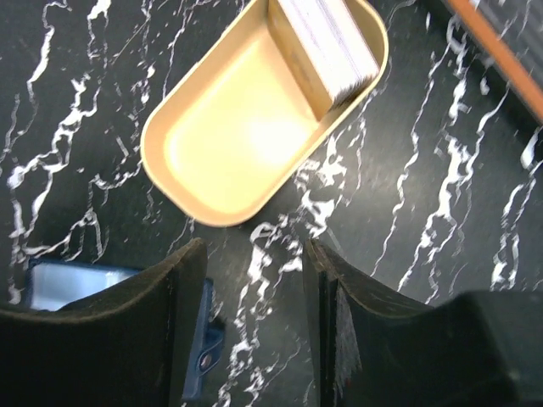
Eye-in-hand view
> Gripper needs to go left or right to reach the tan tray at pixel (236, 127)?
My answer: left.
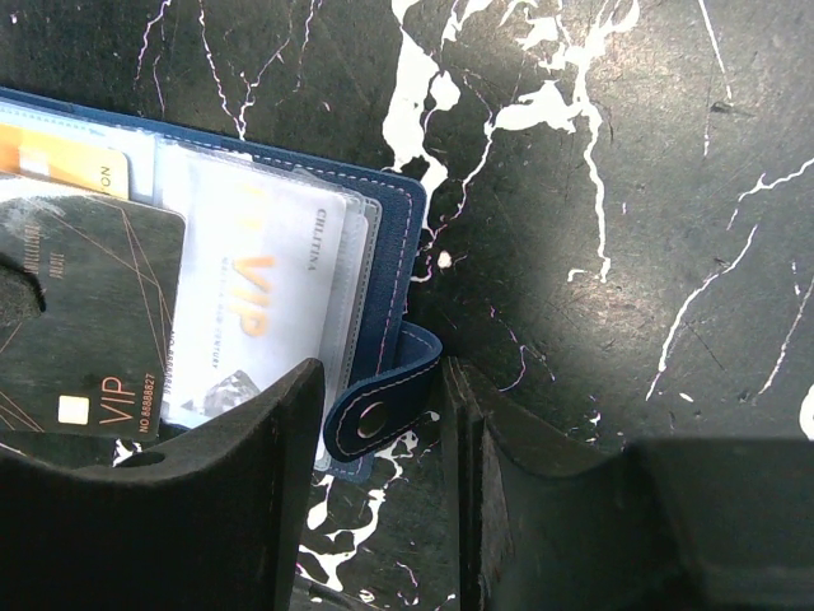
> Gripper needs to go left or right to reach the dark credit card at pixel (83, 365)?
My answer: left.
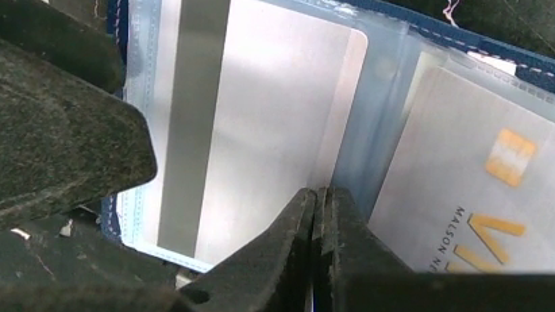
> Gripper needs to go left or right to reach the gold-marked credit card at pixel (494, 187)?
My answer: right.
